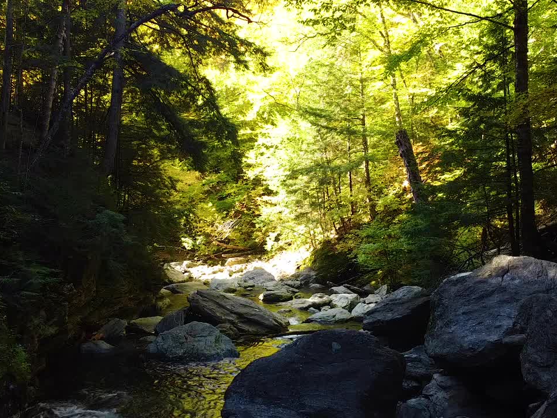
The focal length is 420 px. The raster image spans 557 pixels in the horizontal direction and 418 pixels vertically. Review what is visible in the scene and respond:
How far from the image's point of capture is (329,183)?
54.1ft

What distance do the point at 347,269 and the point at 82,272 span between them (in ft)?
32.9

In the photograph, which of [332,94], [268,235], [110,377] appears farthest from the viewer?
[268,235]

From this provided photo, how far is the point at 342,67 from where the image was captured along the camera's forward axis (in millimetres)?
15499

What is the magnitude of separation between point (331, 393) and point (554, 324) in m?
2.48

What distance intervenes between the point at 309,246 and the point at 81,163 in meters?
11.5

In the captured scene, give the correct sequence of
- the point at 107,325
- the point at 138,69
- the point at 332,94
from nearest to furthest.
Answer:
the point at 107,325 → the point at 138,69 → the point at 332,94

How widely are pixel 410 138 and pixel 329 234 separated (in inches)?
199

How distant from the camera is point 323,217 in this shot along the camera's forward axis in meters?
17.1

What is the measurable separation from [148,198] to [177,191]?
268 cm

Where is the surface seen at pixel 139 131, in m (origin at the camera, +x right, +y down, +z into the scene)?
(-4.48, -2.50, 13.57)

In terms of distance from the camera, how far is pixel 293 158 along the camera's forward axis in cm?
1657

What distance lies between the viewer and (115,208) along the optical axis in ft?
30.7

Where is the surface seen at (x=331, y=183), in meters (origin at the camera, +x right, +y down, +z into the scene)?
(2.11, -1.04, 16.83)

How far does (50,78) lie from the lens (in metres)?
9.27

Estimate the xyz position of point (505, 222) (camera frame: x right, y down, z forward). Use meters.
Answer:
(5.44, 0.31, 10.02)

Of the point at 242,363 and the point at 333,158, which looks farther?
the point at 333,158

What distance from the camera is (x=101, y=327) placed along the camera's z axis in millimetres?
9200

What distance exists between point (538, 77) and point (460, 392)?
5879 millimetres

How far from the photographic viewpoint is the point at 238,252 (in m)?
23.7

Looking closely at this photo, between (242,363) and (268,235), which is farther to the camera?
(268,235)

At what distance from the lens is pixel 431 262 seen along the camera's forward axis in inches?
378
